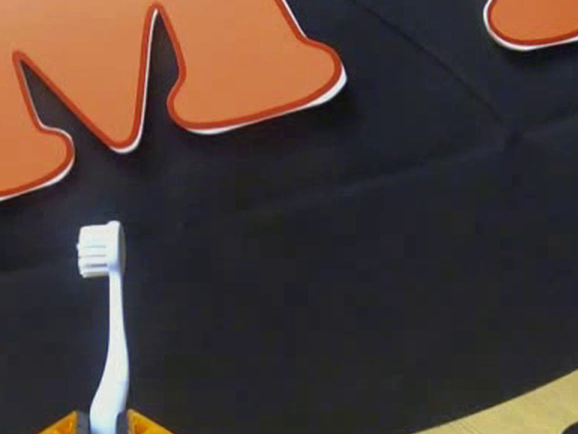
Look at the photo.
distance camera the toothbrush @ x=110, y=391 14.3 cm
distance camera the spot at pixel x=30, y=359 44.4 cm
distance camera the spot at pixel x=98, y=320 44.7 cm
distance camera the spot at pixel x=188, y=159 41.7 cm
distance camera the spot at pixel x=476, y=392 47.7 cm
distance camera the spot at pixel x=203, y=278 44.0 cm
